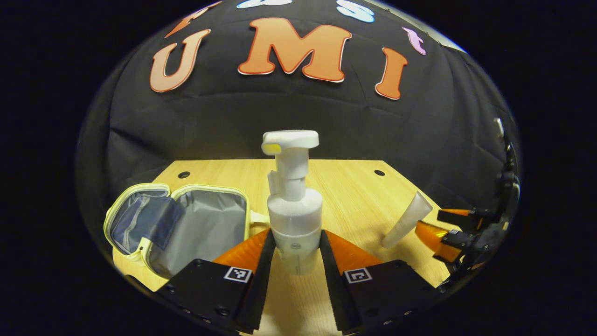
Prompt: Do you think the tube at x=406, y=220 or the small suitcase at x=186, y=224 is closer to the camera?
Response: The tube

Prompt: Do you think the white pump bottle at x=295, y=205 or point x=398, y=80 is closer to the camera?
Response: The white pump bottle at x=295, y=205

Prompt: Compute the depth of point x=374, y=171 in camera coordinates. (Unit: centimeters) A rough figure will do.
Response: 63 centimeters

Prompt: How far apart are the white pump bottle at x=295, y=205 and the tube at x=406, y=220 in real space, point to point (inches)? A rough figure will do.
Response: 10 inches

